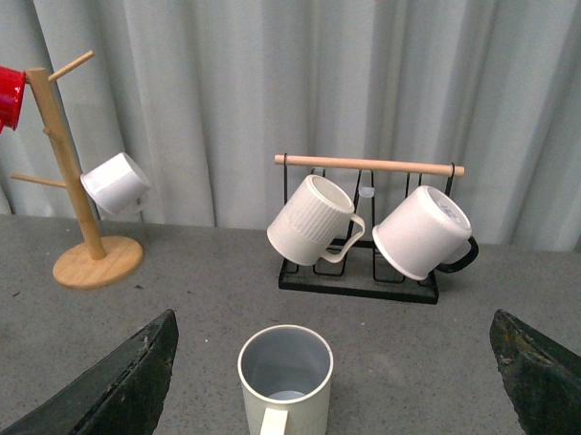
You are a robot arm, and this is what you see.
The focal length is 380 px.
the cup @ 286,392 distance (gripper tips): 13.2 in.
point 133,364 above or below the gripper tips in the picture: Below.
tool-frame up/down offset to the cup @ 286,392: 10.9 in down.
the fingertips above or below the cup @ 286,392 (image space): Above.
